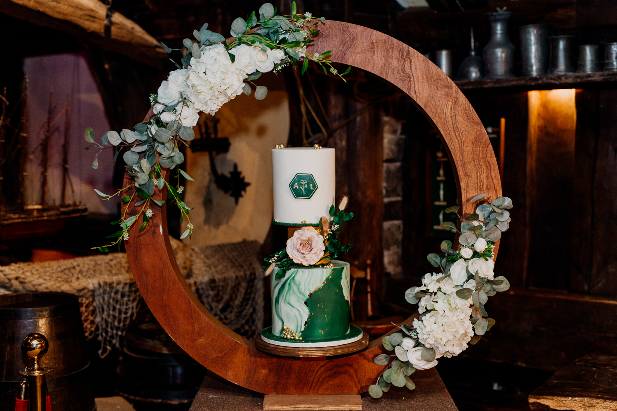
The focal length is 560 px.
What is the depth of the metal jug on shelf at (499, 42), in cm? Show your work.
Edges: (498, 7), (498, 78)
Real span ≈ 37.6 cm
Span in pixels = 78 - 7 = 71 px
Distance from the camera = focal length * real span / span in pixels = 560 * 37.6 / 71 = 296.6 cm
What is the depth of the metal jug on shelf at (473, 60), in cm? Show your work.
Edges: (472, 28), (458, 79)
Real span ≈ 29.6 cm
Span in pixels = sqrt((472 - 458)^2 + (79 - 28)^2) = 53 px
Distance from the camera = focal length * real span / span in pixels = 560 * 29.6 / 53 = 312.8 cm
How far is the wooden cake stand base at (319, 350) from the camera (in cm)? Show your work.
Edges: (256, 347), (368, 344)
Real span ≈ 32.4 cm
Span in pixels = sqrt((368 - 256)^2 + (347 - 344)^2) = 112 px
Distance from the camera = focal length * real span / span in pixels = 560 * 32.4 / 112 = 162.0 cm
